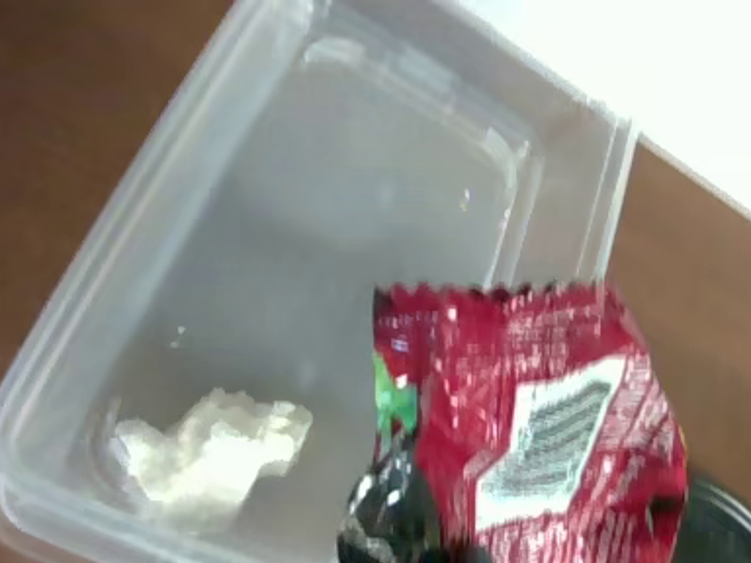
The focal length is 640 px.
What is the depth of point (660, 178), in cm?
49.8
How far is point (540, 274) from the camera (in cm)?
39.0
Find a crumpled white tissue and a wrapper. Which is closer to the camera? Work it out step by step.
Crumpled white tissue: at (206, 448), depth: about 28.7 cm
Wrapper: at (548, 460), depth: about 10.6 cm
Comparison: 10.6 < 28.7
Closer to the camera: wrapper
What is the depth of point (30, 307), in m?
0.282
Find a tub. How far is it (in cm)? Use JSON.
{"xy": [323, 216], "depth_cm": 35.3}
